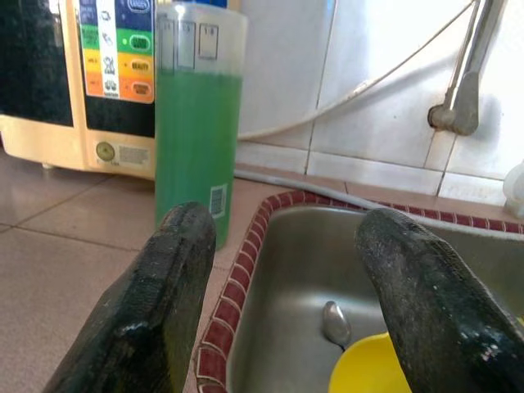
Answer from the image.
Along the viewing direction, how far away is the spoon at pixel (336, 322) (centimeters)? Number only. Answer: 40.7
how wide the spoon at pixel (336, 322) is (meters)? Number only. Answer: 0.036
